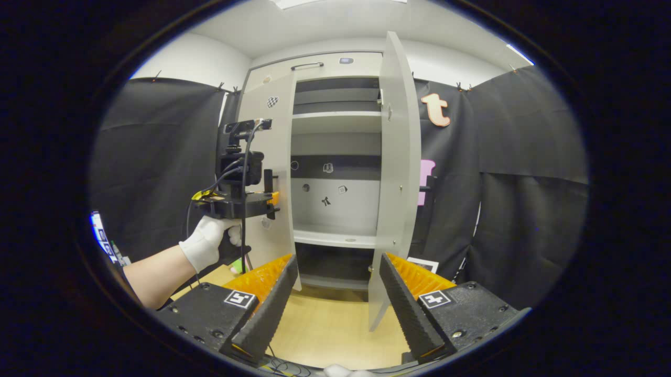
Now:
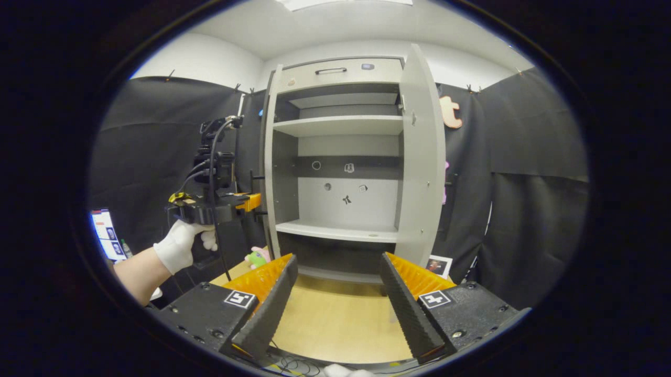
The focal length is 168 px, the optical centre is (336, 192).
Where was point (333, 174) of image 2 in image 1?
[311, 175]
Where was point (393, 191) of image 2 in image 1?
[374, 192]
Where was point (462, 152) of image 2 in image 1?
[449, 151]
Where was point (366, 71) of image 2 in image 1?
[344, 65]
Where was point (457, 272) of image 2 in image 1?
[445, 274]
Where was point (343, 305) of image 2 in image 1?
[323, 311]
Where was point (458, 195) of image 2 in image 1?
[443, 195]
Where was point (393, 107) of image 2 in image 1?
[373, 103]
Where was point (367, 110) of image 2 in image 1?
[347, 108]
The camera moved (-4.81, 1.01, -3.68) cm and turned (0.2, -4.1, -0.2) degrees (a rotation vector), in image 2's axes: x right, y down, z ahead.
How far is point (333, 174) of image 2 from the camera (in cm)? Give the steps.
In image 1: (311, 175)
Lens distortion: small
With the camera's turn undone = (311, 175) rotated by (-0.2, 4.1, 0.2) degrees = (323, 176)
Parallax in x = 323 - 333 = -10 px
Pixels from centre = 323 - 336 = -13 px
Depth = (focal length * move right - pixels from centre * move ahead) / parallax = (168 * (-4.81) - (-13) * (-3.68)) / (-10) = (-808.08 - 47.84) / (-10) = -855.92 / (-10) = 85.6 cm
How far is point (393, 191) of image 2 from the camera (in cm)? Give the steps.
In image 1: (374, 192)
Lens distortion: small
With the camera's turn undone = (374, 192) rotated by (-0.2, 4.1, 0.2) degrees = (387, 193)
Parallax in x = 387 - 393 = -6 px, too small to triangulate
Depth ~ 81.5 cm
